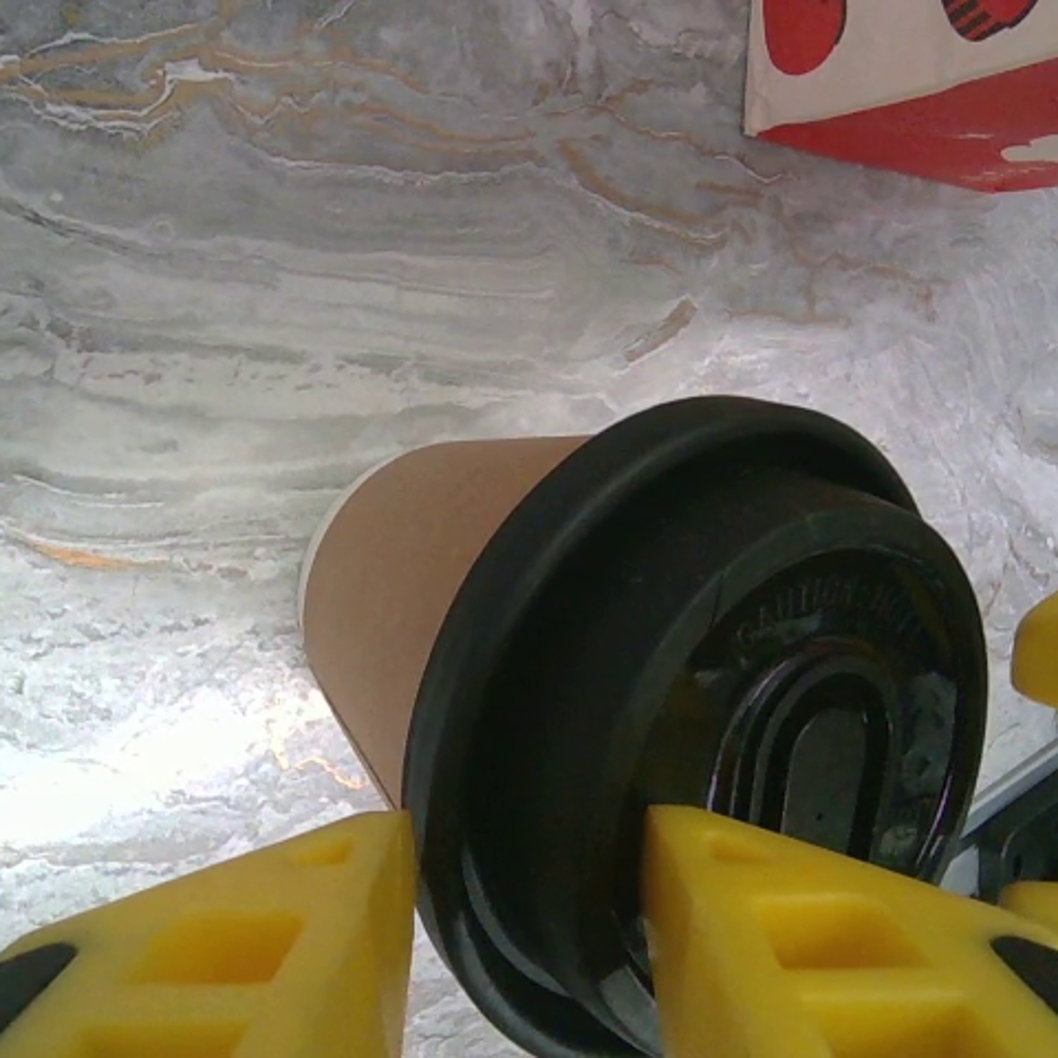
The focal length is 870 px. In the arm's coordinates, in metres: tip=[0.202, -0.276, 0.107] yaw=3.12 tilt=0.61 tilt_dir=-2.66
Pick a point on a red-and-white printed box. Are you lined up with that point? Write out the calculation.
Red-and-white printed box: pixel (973, 93)
Spot straight below the gripper: (523, 855)
Gap right in the image ≈ 0.126 m
Gap up in the image ≈ 0.107 m
Image right, in the arm's axes = (cos(yaw), sin(yaw)) = (cos(3.12), sin(3.12)) = (-1.000, 0.022)
Image up, in the arm's axes = (-sin(yaw), cos(yaw)) = (-0.022, -1.000)
Move = gap right * image right + gap up * image up = 0.126 * (-1.000, 0.022) + 0.107 * (-0.022, -1.000) = (-0.128, -0.104) m
New position = tip + move = (0.202, -0.276) + (-0.128, -0.104) = (0.074, -0.380) m
Distance to move = sqrt((-0.128)^2 + (-0.104)^2) = 0.165 m
Lined up (within 0.02 m)? 0.165 >= 0.02, so no
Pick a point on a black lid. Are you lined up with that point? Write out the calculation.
Black lid: pixel (717, 618)
Spot straight below the gripper: (523, 855)
Gap right in the image ≈ 0.016 m
Gap up in the image ≈ 0.026 m
Image right, in the arm's axes = (cos(yaw), sin(yaw)) = (cos(3.12), sin(3.12)) = (-1.000, 0.022)
Image up, in the arm's axes = (-sin(yaw), cos(yaw)) = (-0.022, -1.000)
Move = gap right * image right + gap up * image up = 0.016 * (-1.000, 0.022) + 0.026 * (-0.022, -1.000) = (-0.017, -0.026) m
New position = tip + move = (0.202, -0.276) + (-0.017, -0.026) = (0.185, -0.302) m
Distance to move = sqrt((-0.017)^2 + (-0.026)^2) = 0.031 m
Lined up (within 0.02 m)? 0.031 >= 0.02, so no
